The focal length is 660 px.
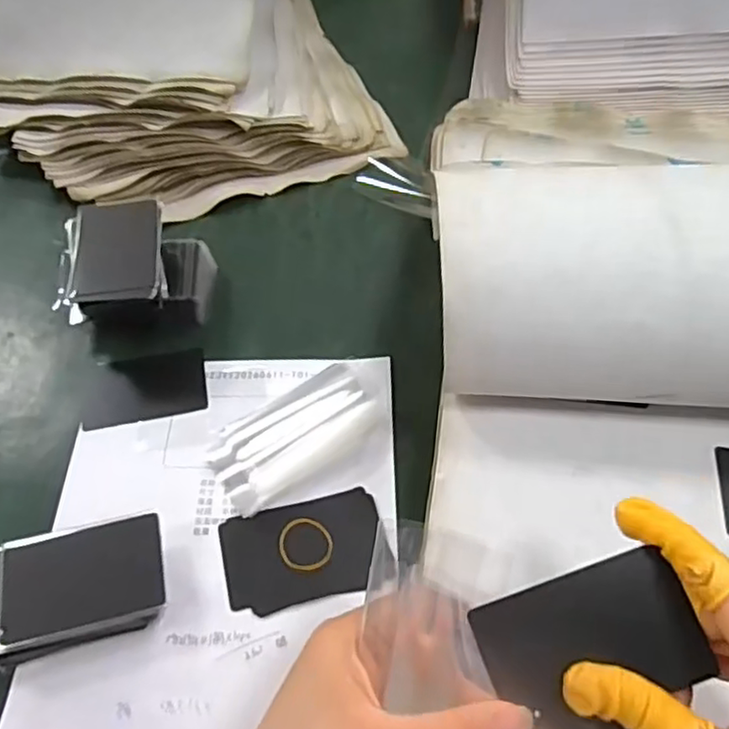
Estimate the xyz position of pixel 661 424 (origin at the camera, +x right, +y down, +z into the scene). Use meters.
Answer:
(0.175, 0.035, 0.391)

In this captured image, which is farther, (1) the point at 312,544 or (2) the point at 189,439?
(2) the point at 189,439

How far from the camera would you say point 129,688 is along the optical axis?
355 mm

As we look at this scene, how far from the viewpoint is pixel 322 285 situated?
0.518 m

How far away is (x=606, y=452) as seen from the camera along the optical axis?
1.242 feet

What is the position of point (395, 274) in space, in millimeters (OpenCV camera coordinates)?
(25, -73, 529)

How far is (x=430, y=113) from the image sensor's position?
63.1 centimetres

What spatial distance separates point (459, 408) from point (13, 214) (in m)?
0.436

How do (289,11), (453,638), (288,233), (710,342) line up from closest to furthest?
(453,638), (710,342), (288,233), (289,11)

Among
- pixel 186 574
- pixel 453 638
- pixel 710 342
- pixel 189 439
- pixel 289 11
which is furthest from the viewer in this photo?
pixel 289 11

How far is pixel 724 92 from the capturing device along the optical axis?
1.949 feet

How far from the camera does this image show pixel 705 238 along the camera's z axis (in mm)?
353

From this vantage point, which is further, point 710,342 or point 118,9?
point 118,9

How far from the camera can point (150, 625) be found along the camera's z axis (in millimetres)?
371

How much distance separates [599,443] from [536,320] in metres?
0.087

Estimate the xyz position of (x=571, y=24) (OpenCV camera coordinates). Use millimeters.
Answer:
(187, -306, 590)

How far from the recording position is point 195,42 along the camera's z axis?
0.582m

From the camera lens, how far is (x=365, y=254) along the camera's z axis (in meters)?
0.545

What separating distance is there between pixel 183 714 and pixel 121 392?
0.214m

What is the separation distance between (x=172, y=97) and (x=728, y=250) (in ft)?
1.502

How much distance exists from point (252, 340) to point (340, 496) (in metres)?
0.140

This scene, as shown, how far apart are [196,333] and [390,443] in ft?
0.556

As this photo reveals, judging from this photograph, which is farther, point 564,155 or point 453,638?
point 564,155
